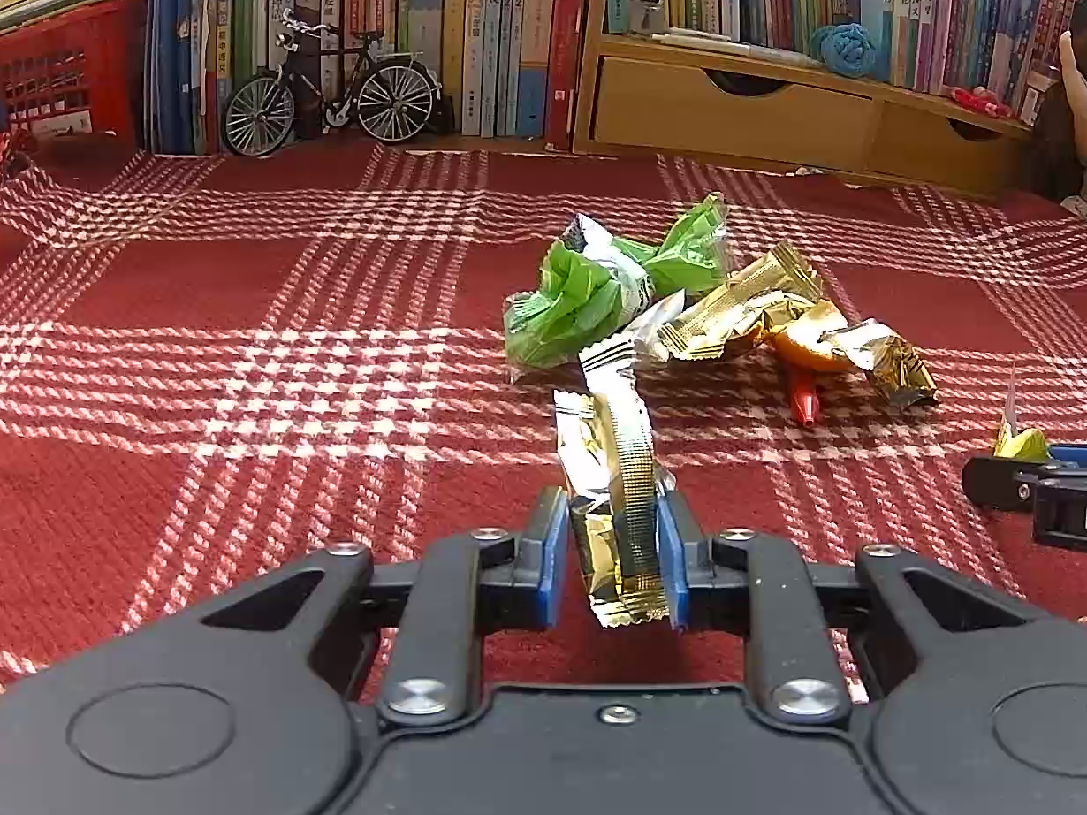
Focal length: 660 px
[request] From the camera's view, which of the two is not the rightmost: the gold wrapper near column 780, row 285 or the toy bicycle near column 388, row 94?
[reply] the toy bicycle
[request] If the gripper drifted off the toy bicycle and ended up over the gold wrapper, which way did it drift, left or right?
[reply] right
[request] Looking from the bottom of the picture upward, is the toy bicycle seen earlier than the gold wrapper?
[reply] no
